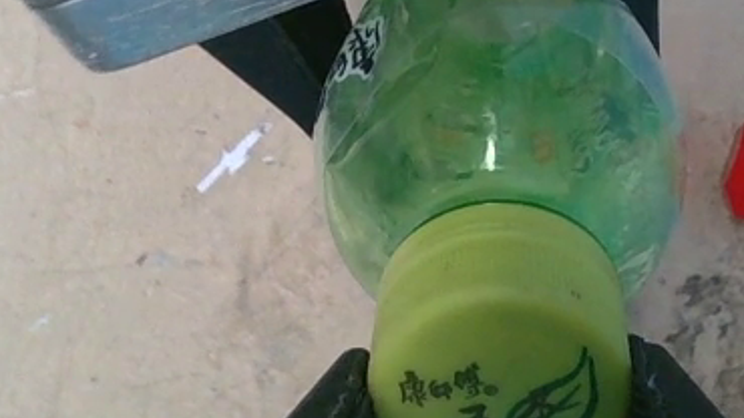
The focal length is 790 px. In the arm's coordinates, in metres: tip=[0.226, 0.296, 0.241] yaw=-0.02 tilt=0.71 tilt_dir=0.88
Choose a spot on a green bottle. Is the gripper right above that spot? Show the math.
Green bottle: pixel (511, 125)
Going straight down, the gripper lands at: (503, 386)
Error right in the picture ~ 0.004 m
Error up in the picture ~ 0.032 m
Picture right, in the arm's axes = (cos(yaw), sin(yaw)) = (cos(-0.02), sin(-0.02)) = (1.000, -0.020)
Picture up, in the arm's axes = (-sin(yaw), cos(yaw)) = (0.020, 1.000)
Move = error right * picture right + error up * picture up = 0.004 * (1.000, -0.020) + 0.032 * (0.020, 1.000) = (0.005, 0.032) m
Target = tip + move = (0.226, 0.296) + (0.005, 0.032) = (0.231, 0.328) m
Length of the move = sqrt(0.005**2 + 0.032**2) = 0.032 m
Lined up (within 0.02 m)? 0.032 >= 0.02, so no
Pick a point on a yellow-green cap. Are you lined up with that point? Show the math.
Yellow-green cap: pixel (501, 374)
Going straight down, the gripper lands at: (503, 386)
Error right in the picture ~ -0.005 m
Error up in the picture ~ 0.004 m
Picture right, in the arm's axes = (cos(yaw), sin(yaw)) = (cos(-0.02), sin(-0.02)) = (1.000, -0.020)
Picture up, in the arm's axes = (-sin(yaw), cos(yaw)) = (0.020, 1.000)
Move = error right * picture right + error up * picture up = -0.005 * (1.000, -0.020) + 0.004 * (0.020, 1.000) = (-0.005, 0.004) m
Target = tip + move = (0.226, 0.296) + (-0.005, 0.004) = (0.221, 0.300) m
Length of the move = sqrt((-0.005)**2 + 0.004**2) = 0.006 m
Lined up (within 0.02 m)? 0.006 < 0.02, so yes
